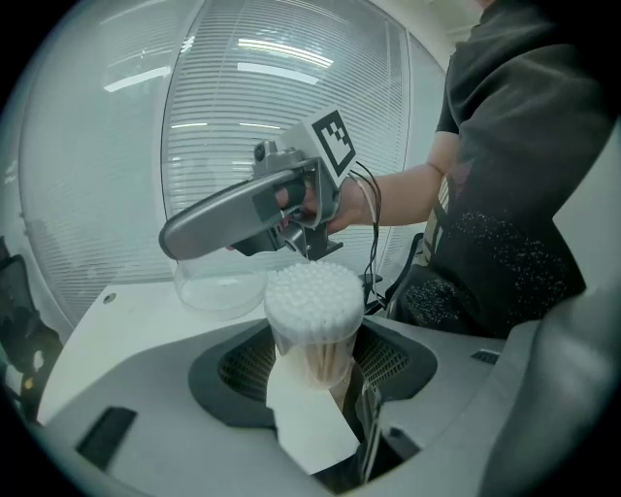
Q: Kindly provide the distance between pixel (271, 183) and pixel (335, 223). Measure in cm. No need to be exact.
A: Somewhere around 9 cm.
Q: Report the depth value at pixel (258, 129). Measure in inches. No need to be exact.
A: 15 in, roughly.
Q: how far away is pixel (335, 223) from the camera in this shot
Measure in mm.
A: 175 mm or so.
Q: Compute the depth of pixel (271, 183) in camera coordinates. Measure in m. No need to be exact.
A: Estimated at 0.11 m.
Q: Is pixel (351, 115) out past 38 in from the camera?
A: no
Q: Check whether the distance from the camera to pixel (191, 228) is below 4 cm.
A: no
